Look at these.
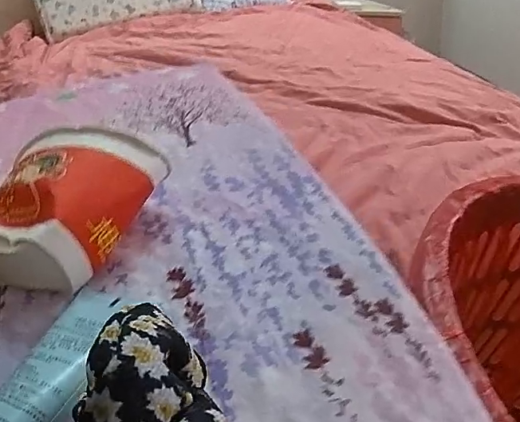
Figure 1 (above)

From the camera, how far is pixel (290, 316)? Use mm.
188 mm.
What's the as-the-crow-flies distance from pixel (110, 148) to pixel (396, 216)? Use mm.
530 mm.
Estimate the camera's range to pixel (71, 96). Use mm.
416 mm.
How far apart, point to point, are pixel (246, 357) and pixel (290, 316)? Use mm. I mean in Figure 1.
27 mm.
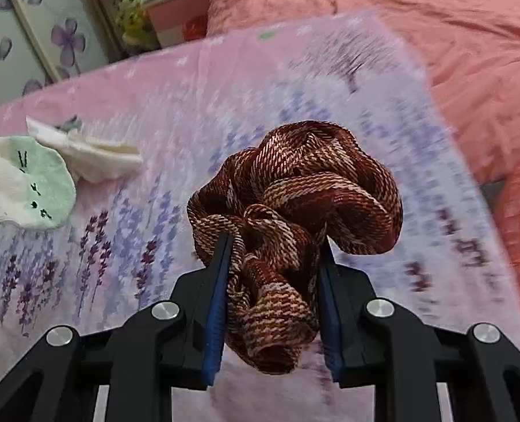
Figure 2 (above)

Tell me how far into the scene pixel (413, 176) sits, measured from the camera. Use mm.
217 mm.
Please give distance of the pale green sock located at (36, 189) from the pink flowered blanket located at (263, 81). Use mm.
232 mm.
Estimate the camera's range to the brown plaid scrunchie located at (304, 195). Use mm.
109 mm.
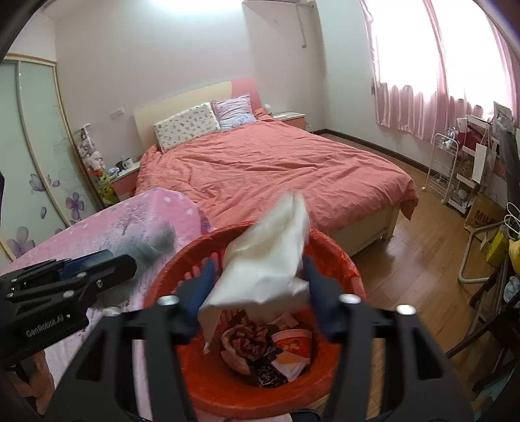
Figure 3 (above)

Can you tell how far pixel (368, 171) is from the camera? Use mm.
838 mm.
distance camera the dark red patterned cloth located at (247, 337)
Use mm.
324 mm.
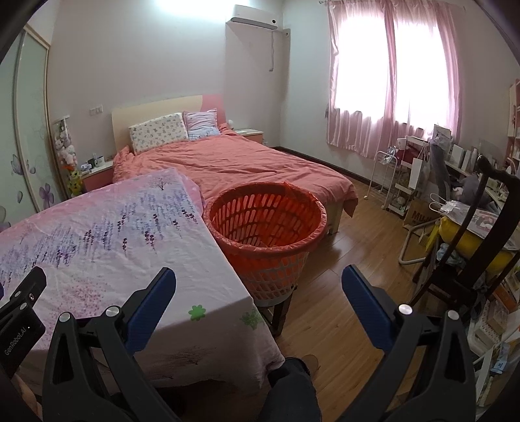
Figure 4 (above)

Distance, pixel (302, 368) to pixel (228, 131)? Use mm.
2409 mm.
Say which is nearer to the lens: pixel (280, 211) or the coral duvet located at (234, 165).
Pixel (280, 211).
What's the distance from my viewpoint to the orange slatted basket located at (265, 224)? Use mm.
599 mm.
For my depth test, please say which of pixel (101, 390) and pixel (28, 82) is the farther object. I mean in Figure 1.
Pixel (28, 82).
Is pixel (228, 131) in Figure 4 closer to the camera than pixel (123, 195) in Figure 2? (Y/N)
N.
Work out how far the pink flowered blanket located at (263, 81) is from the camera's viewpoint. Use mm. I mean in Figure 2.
331 mm.
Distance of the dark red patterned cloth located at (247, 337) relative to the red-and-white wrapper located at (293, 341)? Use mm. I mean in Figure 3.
89 mm.
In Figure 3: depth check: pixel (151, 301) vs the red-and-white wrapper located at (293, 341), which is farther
The red-and-white wrapper located at (293, 341).
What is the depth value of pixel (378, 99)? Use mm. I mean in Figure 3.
1712 mm.
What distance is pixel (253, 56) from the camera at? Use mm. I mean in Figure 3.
1927 mm.
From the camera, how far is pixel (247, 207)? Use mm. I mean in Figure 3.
744 mm.
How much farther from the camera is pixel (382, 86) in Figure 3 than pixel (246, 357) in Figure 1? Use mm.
1407 mm.
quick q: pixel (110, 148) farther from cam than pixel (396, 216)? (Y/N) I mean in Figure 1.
N.
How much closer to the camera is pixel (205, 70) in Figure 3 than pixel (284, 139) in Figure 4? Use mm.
1417 mm.
